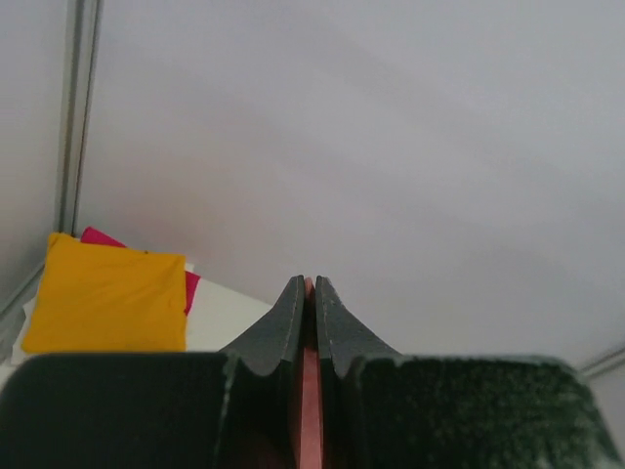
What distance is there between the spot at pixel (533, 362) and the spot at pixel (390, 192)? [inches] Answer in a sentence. Between the spot at pixel (533, 362) and the spot at pixel (390, 192), the distance is 25.2 in.
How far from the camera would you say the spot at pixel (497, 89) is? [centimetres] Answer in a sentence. The camera sees the spot at pixel (497, 89) at a depth of 52.9 cm.
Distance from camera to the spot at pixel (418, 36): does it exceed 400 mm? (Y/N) Y
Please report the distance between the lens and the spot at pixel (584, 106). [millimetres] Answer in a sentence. The spot at pixel (584, 106) sits 536 mm from the camera.
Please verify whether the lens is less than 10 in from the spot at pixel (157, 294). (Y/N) N
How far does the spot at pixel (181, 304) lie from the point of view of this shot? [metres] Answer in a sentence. Looking through the camera, the spot at pixel (181, 304) is about 0.654 m away.
